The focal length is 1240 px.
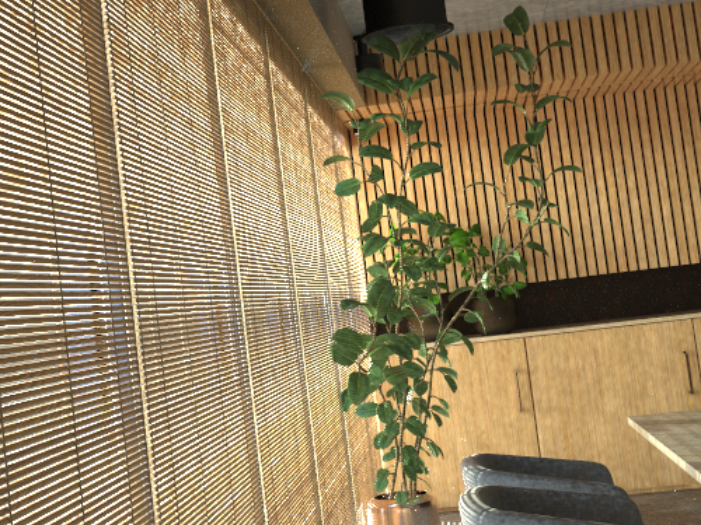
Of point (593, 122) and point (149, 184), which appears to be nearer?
point (149, 184)

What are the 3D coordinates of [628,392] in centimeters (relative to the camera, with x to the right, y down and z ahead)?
(206, 96, 940)

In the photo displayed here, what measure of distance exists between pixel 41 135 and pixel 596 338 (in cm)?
743

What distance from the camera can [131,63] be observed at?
3.24 meters

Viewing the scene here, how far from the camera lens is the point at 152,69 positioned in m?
3.49

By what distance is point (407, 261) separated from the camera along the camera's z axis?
28.1 feet

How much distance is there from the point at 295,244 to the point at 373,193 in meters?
4.12

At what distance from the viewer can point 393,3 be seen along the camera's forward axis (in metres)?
6.60

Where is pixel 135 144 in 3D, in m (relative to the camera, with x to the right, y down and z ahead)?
(-0.56, -0.31, 3.20)

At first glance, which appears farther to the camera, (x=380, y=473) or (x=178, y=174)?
(x=380, y=473)

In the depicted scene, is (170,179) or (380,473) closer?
(170,179)

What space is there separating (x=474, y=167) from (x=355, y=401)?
3633mm

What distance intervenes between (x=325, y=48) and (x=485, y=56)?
2427 mm

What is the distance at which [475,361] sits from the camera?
951 cm

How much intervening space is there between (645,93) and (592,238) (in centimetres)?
125

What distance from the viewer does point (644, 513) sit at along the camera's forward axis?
8637mm

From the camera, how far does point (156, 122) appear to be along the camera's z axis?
3482mm

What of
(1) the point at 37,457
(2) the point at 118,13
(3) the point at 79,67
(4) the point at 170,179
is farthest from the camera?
(4) the point at 170,179

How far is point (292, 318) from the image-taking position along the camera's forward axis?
5.69 meters

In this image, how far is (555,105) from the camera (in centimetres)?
1010

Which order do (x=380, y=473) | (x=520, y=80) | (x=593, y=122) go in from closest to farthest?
(x=380, y=473)
(x=520, y=80)
(x=593, y=122)

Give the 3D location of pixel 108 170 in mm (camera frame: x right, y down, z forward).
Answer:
(-574, -219, 2920)

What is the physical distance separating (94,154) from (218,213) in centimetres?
142
